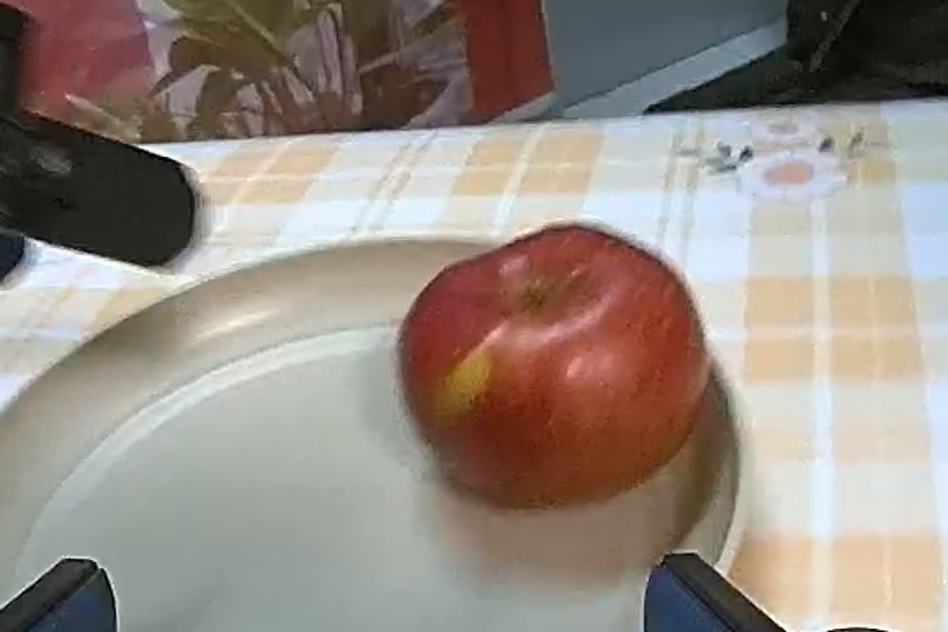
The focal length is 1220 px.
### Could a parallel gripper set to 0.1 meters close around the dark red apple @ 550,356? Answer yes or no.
Yes.

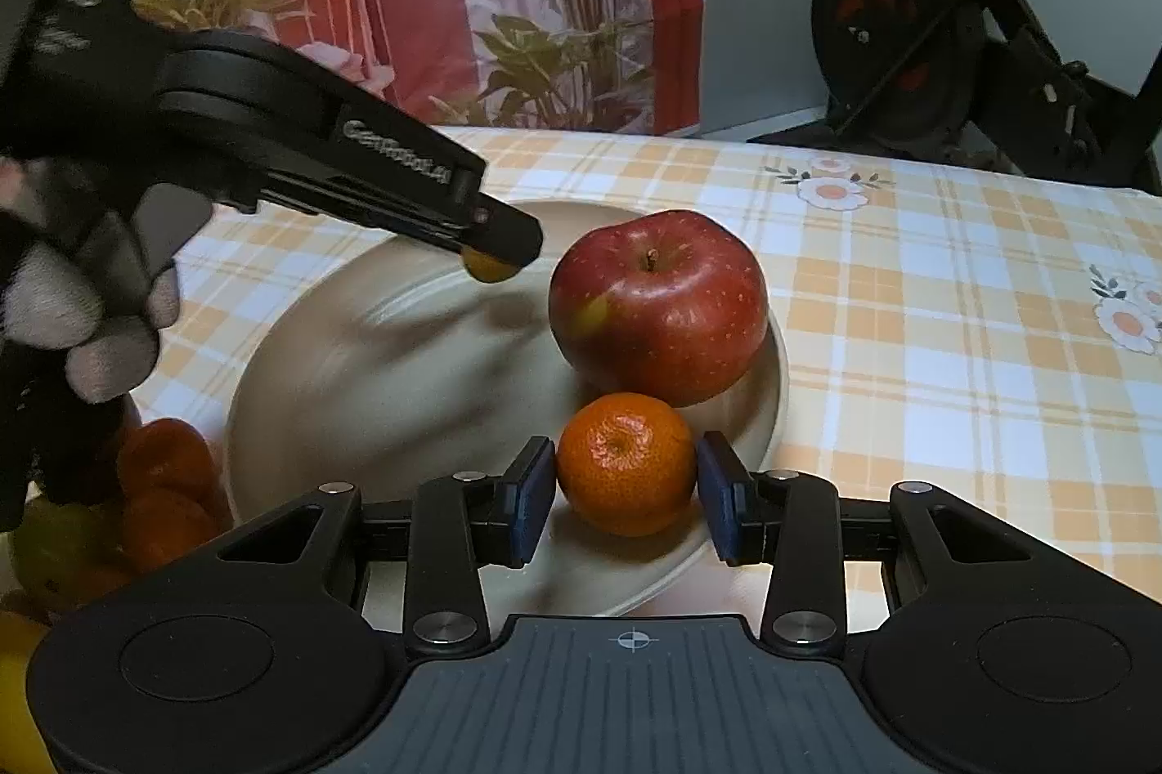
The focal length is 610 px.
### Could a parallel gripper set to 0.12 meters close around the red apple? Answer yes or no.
Yes.

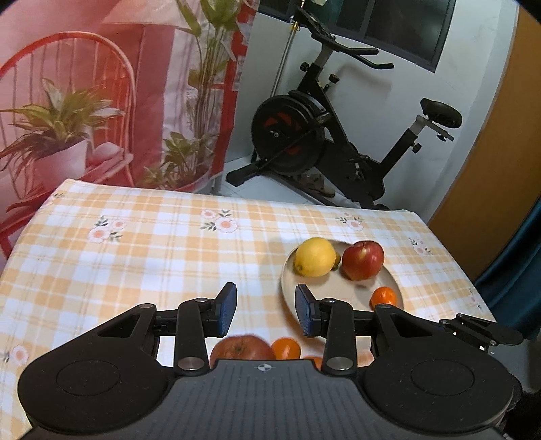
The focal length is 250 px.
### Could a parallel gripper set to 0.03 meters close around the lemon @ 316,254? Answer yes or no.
No.

